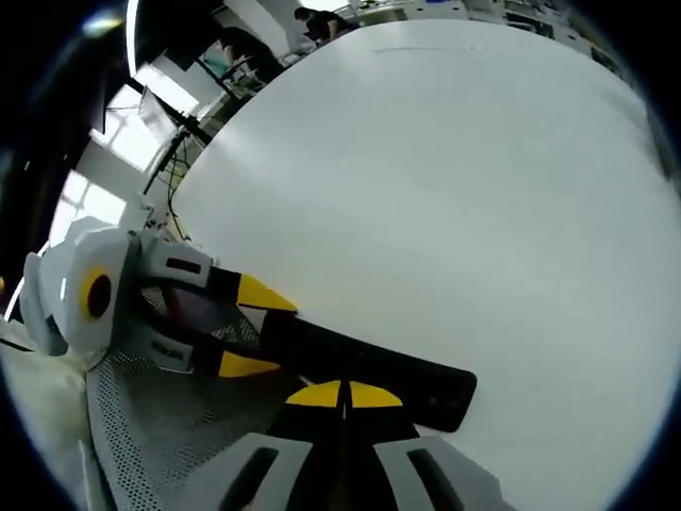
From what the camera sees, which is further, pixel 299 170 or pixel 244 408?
pixel 299 170

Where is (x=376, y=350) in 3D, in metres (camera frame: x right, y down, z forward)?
(0.021, 0.047, 0.132)

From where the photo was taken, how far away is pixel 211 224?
306 millimetres

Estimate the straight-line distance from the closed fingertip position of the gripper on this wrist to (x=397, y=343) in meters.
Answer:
0.027

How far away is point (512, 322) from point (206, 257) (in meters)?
0.207

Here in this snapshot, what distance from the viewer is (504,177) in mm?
130

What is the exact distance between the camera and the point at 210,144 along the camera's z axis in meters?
0.559

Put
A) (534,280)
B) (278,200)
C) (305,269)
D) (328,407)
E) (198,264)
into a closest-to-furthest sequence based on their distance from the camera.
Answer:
(328,407) → (534,280) → (198,264) → (305,269) → (278,200)

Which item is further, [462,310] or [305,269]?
[305,269]

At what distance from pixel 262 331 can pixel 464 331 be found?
152mm

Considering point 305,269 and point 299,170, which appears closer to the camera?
point 305,269

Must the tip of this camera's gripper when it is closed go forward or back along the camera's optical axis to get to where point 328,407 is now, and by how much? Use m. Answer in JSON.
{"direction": "back", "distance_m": 0.047}

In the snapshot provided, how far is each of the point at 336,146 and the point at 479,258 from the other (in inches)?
7.61

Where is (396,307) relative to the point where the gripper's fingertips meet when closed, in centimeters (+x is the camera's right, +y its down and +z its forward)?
(2.4, -3.4, 1.4)

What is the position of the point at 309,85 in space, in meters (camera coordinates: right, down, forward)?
(-0.073, -0.418, 0.363)

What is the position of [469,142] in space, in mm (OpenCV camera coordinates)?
(115, -119, 153)

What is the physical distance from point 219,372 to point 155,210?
300.7 cm

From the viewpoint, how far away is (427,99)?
193mm

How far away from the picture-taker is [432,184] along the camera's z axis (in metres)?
0.157

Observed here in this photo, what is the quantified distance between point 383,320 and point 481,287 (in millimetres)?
67

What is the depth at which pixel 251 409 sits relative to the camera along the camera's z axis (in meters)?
0.150

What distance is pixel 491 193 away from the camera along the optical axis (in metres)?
0.133

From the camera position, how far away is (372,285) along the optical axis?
0.154 m

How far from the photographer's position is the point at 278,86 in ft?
1.573

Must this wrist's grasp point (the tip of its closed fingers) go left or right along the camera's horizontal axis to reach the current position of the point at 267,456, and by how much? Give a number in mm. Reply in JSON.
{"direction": "left", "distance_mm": 34}

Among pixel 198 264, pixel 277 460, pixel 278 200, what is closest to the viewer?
pixel 277 460

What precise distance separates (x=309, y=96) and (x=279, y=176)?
9.21 inches
